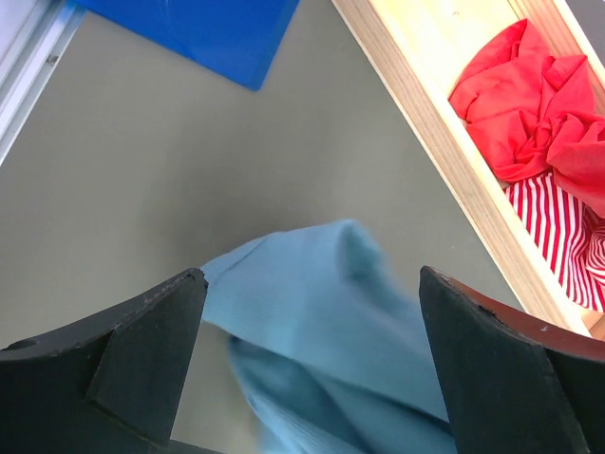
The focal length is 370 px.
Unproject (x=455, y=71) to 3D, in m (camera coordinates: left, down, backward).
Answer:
(-0.184, -0.187, -0.440)

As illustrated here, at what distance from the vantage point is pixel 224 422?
0.344m

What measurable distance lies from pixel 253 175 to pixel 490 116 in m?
0.270

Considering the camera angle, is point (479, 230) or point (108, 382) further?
point (479, 230)

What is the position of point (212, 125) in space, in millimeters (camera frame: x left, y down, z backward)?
(90, -101, -370)

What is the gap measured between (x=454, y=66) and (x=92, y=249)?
44.2cm

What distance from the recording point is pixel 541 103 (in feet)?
1.357

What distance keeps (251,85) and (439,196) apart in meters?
0.240

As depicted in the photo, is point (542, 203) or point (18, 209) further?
point (542, 203)

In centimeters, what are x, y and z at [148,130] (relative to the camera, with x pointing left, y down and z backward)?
(14.7, -9.2, -35.5)

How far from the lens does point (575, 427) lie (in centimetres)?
6.2

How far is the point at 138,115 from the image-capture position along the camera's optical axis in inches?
13.96

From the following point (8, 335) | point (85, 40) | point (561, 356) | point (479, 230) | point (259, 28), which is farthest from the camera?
point (479, 230)

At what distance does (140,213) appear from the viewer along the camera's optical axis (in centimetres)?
34.6

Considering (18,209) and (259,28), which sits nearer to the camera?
(18,209)

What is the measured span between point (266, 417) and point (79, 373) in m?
0.305

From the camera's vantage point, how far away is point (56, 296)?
1.060ft

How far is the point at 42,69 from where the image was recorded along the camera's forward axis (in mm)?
346

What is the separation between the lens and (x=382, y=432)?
1.027 feet

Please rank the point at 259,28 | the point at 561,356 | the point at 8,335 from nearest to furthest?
the point at 561,356 < the point at 8,335 < the point at 259,28

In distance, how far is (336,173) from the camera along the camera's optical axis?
396mm

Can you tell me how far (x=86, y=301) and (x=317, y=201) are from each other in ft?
0.768

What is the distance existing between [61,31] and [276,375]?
38.3 cm
